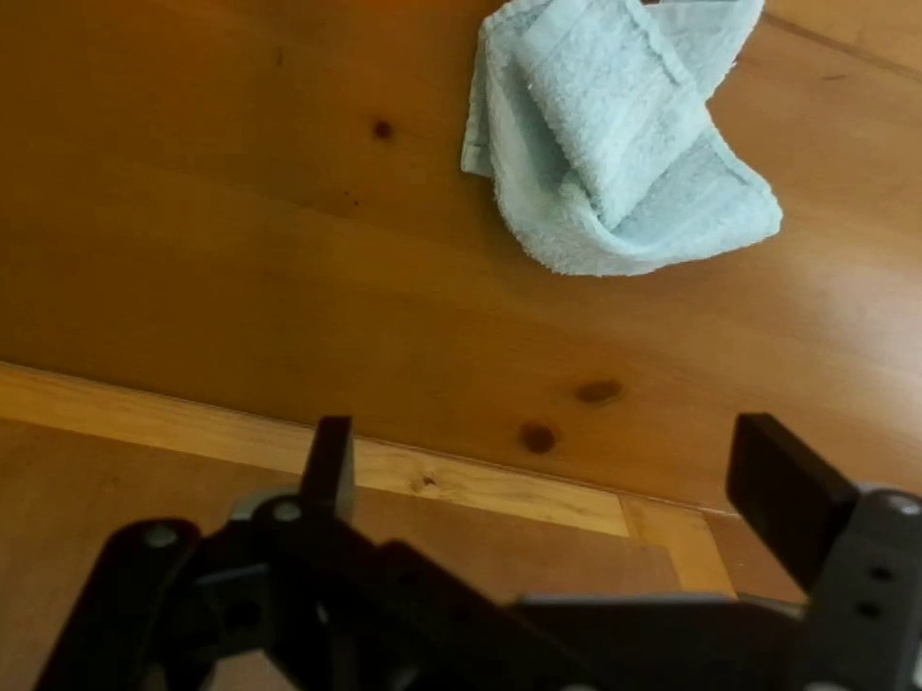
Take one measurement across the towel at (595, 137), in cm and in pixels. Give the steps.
Actual size ≈ 12.6 cm
Edge pixels: (465, 137), (721, 137)
Apparent size = 721 − 465 = 256 px
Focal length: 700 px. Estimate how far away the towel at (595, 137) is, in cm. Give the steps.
Distance from the camera = focal length × actual size ÷ apparent size = 700 × 12.6 ÷ 256 = 34.5 cm
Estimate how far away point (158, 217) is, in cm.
38.0
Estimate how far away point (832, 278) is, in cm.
43.1
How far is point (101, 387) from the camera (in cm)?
43.8
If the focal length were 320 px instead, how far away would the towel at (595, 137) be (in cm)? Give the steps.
Distance from the camera = focal length × actual size ÷ apparent size = 320 × 12.6 ÷ 256 = 15.8 cm
